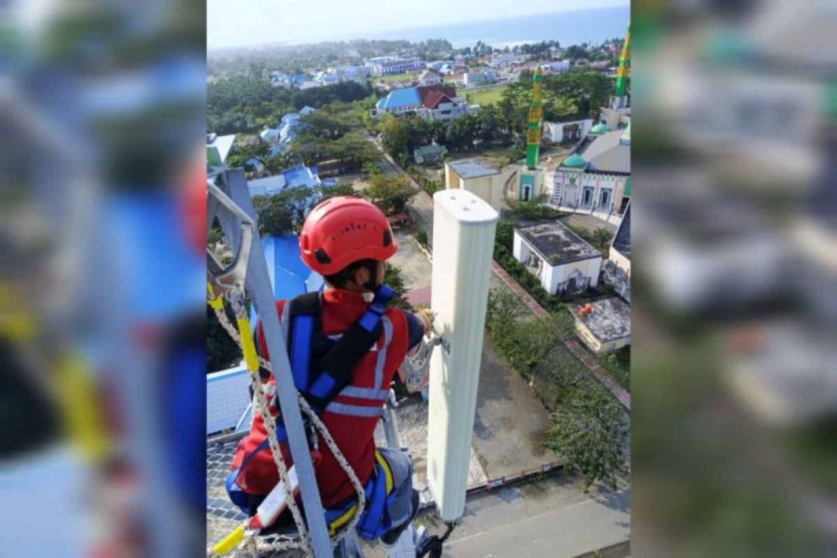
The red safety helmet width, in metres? My estimate is 0.24 meters.
